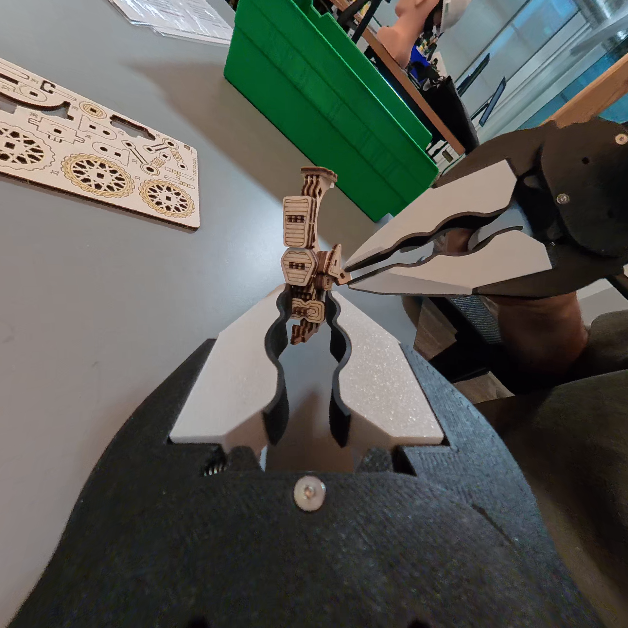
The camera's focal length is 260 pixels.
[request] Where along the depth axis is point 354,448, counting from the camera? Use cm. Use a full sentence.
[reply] The estimated depth of point 354,448 from the camera is 7.6 centimeters.
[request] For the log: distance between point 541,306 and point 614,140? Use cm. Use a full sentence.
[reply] From point 541,306 to point 614,140 it is 11.7 centimeters.
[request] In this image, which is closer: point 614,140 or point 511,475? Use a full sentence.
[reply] Checking point 614,140 against point 511,475, the one with less depth is point 511,475.
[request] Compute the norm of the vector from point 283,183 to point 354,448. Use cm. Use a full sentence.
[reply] The distance from point 283,183 to point 354,448 is 28.2 centimeters.
